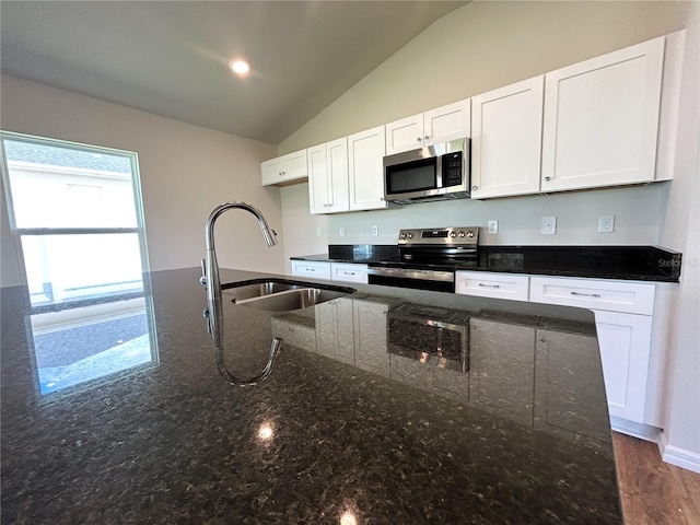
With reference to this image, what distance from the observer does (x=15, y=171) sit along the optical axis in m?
2.29

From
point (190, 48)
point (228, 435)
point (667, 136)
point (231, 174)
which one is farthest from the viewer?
point (231, 174)

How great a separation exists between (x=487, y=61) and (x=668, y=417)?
8.38 ft

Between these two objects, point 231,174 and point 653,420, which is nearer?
point 653,420

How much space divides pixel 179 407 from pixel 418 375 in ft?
1.24

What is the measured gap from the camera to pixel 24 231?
7.64 feet

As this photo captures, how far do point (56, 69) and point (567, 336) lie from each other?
347 cm

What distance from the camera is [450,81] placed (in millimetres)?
2525

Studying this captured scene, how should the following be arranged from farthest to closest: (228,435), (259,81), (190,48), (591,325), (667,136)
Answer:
(259,81) → (190,48) → (667,136) → (591,325) → (228,435)

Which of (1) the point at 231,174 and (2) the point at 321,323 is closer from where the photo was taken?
(2) the point at 321,323

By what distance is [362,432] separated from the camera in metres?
0.37

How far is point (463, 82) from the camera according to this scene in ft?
8.06

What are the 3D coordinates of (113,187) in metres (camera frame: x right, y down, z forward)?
(-2.23, -0.71, 2.78)

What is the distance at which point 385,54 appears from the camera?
2.80 metres

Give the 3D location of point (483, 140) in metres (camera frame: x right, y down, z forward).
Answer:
(0.96, -0.87, 2.10)

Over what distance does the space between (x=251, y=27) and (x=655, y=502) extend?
361 centimetres

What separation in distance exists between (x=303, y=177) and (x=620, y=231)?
113 inches

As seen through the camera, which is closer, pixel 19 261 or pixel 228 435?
pixel 228 435

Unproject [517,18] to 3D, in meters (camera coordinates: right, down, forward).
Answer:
(1.23, -1.80, 2.17)

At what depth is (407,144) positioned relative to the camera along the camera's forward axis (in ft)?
8.14

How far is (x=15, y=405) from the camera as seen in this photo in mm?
459

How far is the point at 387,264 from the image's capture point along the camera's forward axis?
2.43 meters

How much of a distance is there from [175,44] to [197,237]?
70.5 inches
